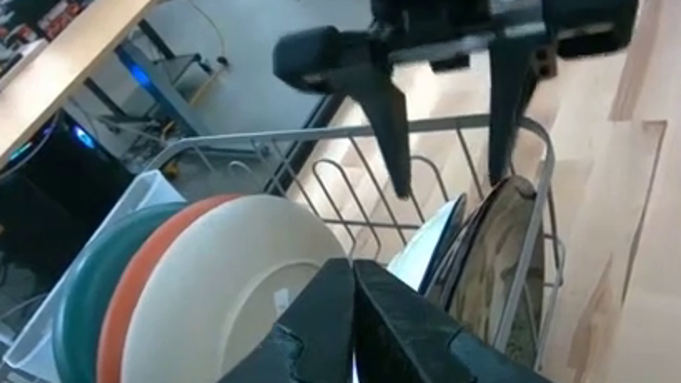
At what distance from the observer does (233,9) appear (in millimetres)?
3715

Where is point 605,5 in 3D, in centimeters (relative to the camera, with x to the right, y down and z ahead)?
(12.0, -8.5, 25.2)

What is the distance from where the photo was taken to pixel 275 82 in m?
2.731

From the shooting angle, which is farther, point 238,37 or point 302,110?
point 238,37

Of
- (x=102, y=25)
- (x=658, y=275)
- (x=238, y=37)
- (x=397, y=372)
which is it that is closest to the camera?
(x=397, y=372)

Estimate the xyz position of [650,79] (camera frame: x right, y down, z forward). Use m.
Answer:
(0.262, -0.096, 0.473)

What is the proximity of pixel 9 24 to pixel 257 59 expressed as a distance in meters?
1.289

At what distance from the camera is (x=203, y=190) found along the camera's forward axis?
2.361 metres

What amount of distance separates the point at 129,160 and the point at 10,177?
77.2cm

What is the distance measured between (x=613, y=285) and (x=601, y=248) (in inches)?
1.20

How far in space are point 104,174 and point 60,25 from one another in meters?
0.743

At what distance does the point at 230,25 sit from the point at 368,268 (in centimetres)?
371.7

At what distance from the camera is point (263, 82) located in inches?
110.22

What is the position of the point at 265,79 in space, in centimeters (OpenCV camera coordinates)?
(-39.9, -59.2, 281.8)

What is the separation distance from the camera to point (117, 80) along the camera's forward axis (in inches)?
123.76

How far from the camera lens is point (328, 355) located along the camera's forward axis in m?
0.066

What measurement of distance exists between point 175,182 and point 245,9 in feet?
5.288

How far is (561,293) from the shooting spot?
387 mm

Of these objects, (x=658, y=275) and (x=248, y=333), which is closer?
(x=248, y=333)

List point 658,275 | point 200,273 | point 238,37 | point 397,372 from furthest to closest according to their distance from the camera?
point 238,37, point 658,275, point 200,273, point 397,372

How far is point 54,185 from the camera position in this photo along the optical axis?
7.523 ft

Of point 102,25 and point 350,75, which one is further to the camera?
point 102,25

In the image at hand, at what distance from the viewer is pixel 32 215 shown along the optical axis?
2.107m
